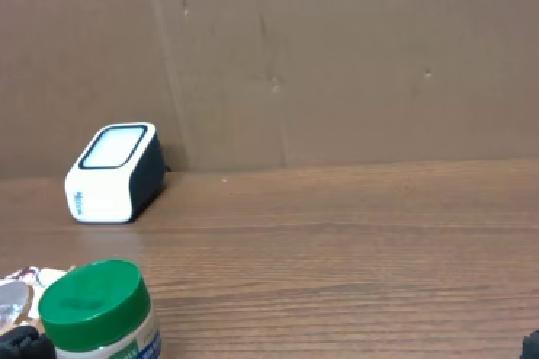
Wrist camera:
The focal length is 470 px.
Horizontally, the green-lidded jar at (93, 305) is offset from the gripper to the left.
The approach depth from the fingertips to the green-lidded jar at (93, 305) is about 15.9 cm.
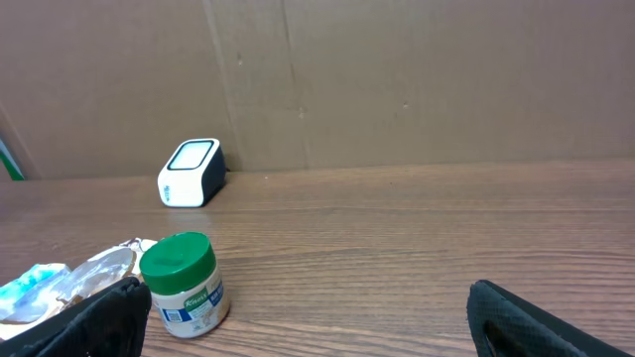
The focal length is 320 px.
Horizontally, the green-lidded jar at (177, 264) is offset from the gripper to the left.
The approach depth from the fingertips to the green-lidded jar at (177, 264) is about 15.8 cm.
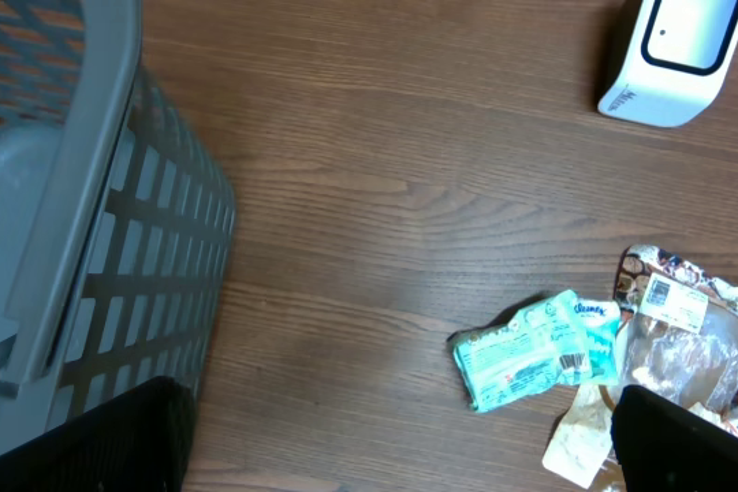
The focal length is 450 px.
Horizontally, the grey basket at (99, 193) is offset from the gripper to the left.
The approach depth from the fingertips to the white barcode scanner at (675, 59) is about 34.0 cm.
